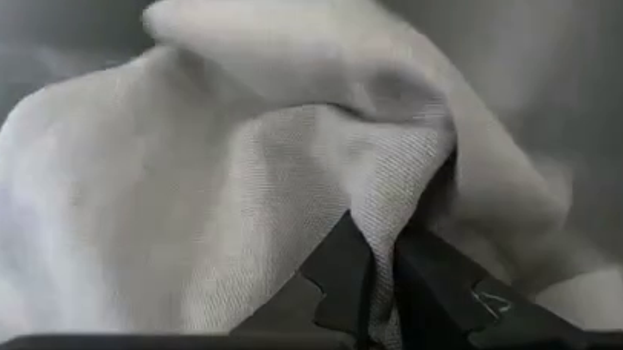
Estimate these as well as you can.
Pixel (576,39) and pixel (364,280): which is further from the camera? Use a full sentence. From the camera's viewpoint, the farther of pixel (576,39) and pixel (364,280) is pixel (576,39).
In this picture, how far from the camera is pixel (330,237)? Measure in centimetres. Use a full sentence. The distance between the lens and pixel (330,237) is 9.0 centimetres.
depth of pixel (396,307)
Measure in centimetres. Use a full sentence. The distance between the lens and pixel (396,307) is 8.8 centimetres.
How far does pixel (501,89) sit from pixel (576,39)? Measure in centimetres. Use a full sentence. Measured in 3D, the distance from pixel (576,39) to pixel (501,89) is 3.6 centimetres.
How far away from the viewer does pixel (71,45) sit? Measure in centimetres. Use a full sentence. Pixel (71,45) is at a depth of 23.2 centimetres.
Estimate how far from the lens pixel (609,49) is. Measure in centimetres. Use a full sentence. The range from the camera to pixel (609,49) is 19.1 centimetres.
